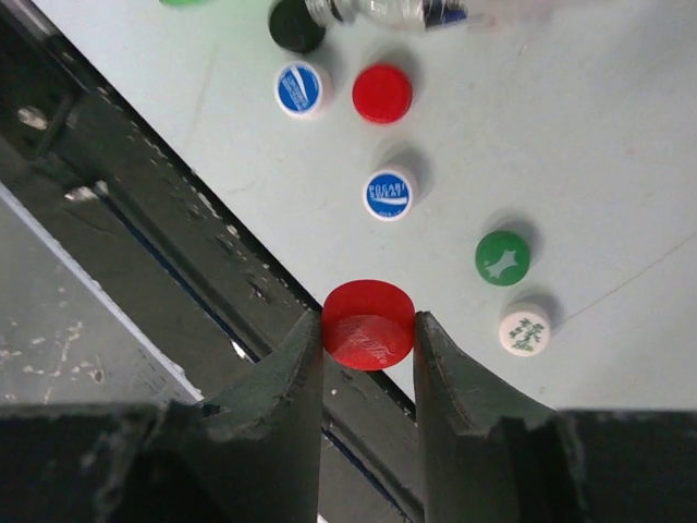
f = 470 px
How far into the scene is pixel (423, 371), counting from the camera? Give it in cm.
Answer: roughly 10cm
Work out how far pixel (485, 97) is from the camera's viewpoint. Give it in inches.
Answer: roughly 10in
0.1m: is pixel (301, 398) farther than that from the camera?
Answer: no
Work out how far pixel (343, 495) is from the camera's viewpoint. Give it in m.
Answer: roughly 0.34m
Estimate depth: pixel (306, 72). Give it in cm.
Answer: roughly 25cm
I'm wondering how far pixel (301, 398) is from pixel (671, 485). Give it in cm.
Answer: roughly 6cm
